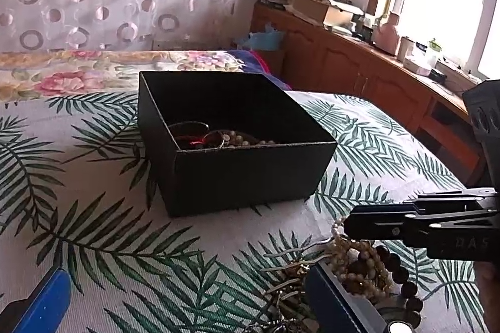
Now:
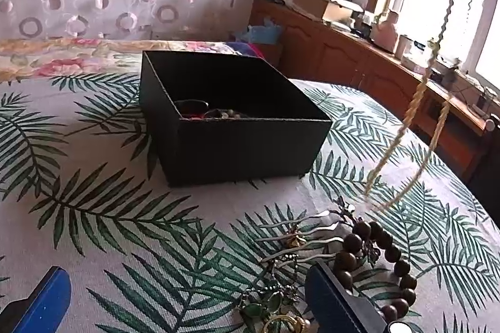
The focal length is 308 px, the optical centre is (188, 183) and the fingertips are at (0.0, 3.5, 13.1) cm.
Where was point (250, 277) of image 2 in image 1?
[253, 311]
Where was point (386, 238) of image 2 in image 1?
[394, 259]
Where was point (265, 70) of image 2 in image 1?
[266, 86]
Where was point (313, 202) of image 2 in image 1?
[318, 227]
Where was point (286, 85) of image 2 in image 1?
[288, 103]
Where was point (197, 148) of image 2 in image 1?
[197, 179]
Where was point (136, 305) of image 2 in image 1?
out of view
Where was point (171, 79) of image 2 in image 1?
[169, 102]
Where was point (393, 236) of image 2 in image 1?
[401, 256]
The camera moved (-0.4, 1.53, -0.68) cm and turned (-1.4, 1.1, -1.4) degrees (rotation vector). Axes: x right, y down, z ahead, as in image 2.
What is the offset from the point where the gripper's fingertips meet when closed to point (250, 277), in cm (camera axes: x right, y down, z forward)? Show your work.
Match in image 1: (253, 311)
Lens distortion: too large to triangulate
Depth by eye: about 17.1 cm
Right of the camera: about 3.6 cm
Down from the camera: about 5.5 cm
Offset = (right, down, depth) - fingertips = (3.6, 5.5, 17.1) - (0.0, 3.5, 13.1) = (3.6, 2.0, 4.0) cm
Between the fingers? no
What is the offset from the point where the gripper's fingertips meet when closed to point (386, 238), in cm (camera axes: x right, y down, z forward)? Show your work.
Match in image 1: (394, 259)
Lens distortion: too large to triangulate
Depth by eye: about 18.4 cm
Right of the camera: about 14.2 cm
Down from the camera: about 3.9 cm
Offset = (right, down, depth) - fingertips = (14.2, 3.9, 18.4) - (0.0, 3.5, 13.1) = (14.2, 0.4, 5.3) cm
Between the fingers? no
